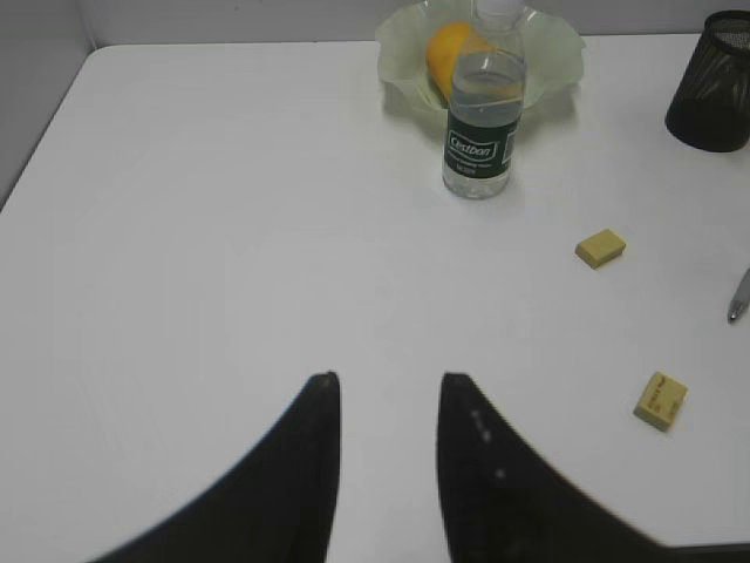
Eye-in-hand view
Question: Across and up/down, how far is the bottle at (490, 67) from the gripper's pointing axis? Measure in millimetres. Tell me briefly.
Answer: It's 80 millimetres to the right and 53 millimetres up.

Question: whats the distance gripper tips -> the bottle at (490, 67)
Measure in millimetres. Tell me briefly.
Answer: Around 361 millimetres to the bottle at (490, 67).

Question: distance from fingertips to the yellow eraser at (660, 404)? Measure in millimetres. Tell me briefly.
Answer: 307 millimetres in a straight line.

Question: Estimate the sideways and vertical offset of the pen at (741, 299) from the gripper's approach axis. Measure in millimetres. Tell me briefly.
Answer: Shift 259 millimetres to the right and 103 millimetres down.

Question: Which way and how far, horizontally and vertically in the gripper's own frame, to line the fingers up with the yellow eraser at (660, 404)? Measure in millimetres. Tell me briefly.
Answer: It's 175 millimetres to the right and 142 millimetres down.

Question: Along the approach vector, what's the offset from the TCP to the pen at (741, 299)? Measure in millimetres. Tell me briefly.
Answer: About 281 millimetres, forward only.

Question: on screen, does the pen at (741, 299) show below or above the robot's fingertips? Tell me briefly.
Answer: In the photo, the pen at (741, 299) is above the robot's fingertips.

